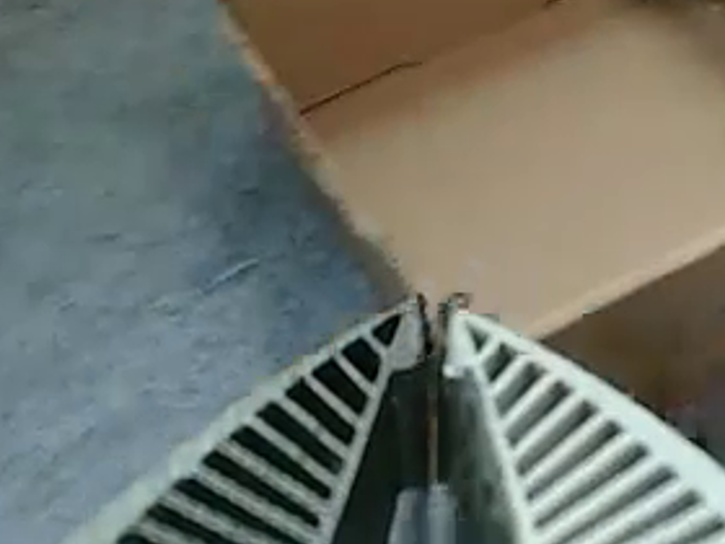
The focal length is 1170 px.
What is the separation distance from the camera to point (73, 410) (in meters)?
0.31

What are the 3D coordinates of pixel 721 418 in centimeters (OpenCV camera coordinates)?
(8.4, 3.5, 27.1)

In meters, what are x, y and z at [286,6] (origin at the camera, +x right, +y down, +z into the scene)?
(-0.022, -0.077, 0.336)

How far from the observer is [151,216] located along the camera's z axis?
1.151 ft

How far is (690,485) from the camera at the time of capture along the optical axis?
0.09 m

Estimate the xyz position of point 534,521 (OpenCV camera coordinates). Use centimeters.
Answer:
(1.4, 2.0, 9.3)

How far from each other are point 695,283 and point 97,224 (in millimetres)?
181

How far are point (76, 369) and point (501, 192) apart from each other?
4.79 inches

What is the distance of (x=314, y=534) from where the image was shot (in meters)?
0.10

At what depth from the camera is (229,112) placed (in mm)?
372

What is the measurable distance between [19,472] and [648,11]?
0.737ft

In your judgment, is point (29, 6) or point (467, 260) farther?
point (29, 6)

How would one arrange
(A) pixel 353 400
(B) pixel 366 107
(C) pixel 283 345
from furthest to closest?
(B) pixel 366 107 → (C) pixel 283 345 → (A) pixel 353 400

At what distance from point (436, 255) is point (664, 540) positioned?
22.7 centimetres

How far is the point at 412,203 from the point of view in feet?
1.08

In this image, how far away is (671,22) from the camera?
1.167 ft

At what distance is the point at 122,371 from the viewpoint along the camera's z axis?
317 mm

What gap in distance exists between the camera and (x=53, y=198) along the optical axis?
1.189ft

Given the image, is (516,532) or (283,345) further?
(283,345)

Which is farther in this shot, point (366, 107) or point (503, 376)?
point (366, 107)

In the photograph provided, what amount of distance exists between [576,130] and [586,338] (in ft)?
0.33

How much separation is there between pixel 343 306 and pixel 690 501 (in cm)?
22.4

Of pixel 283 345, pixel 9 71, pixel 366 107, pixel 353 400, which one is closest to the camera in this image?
pixel 353 400
